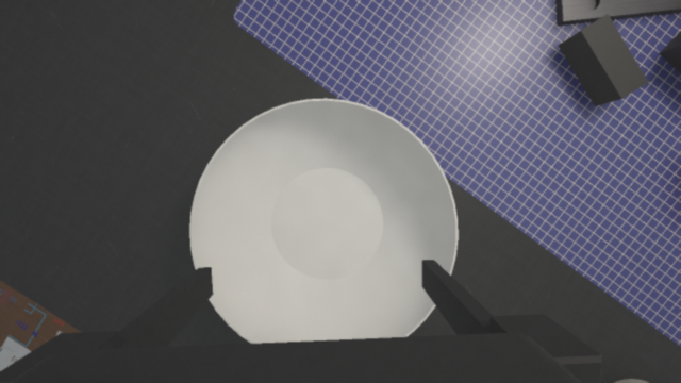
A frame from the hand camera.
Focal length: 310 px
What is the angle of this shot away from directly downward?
3 degrees.
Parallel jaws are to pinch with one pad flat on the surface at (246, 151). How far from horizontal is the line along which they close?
39 degrees.
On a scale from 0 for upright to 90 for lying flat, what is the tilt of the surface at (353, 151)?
59 degrees.
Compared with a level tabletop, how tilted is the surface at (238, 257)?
38 degrees.
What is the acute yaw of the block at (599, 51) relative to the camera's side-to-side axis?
57 degrees.
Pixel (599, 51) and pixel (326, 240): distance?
0.321 m.
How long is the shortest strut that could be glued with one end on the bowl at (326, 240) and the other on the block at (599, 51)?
0.189 m.
